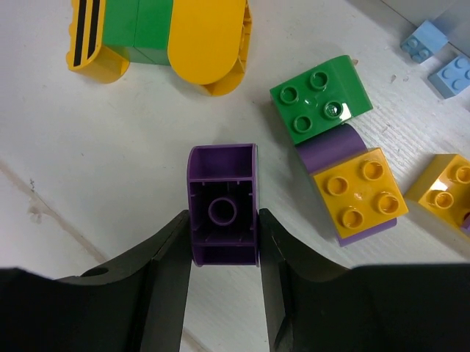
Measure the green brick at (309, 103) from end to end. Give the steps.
Physical span ~ 4.5 cm
Opposite edges: (281, 118), (359, 80)
Span in the image = sqrt((359 - 281)**2 + (118 - 80)**2) = 87 px
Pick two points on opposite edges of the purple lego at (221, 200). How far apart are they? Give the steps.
Physical span ~ 5.9 cm
Opposite edges: (221, 145), (223, 264)
Span in the image = sqrt((223 - 221)**2 + (264 - 145)**2) = 119 px
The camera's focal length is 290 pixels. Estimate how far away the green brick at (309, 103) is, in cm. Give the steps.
Depth = focal length * physical span / span in the image = 290 * 4.5 / 87 = 15.0 cm
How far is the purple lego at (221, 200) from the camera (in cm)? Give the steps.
Depth = focal length * physical span / span in the image = 290 * 5.9 / 119 = 14.4 cm
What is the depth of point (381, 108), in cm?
16.7
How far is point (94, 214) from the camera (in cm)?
19.9
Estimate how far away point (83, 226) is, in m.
0.201
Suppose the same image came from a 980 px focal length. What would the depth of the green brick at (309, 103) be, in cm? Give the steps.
Depth = focal length * physical span / span in the image = 980 * 4.5 / 87 = 50.7 cm
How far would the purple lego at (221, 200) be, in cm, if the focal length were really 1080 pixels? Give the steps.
Depth = focal length * physical span / span in the image = 1080 * 5.9 / 119 = 53.5 cm
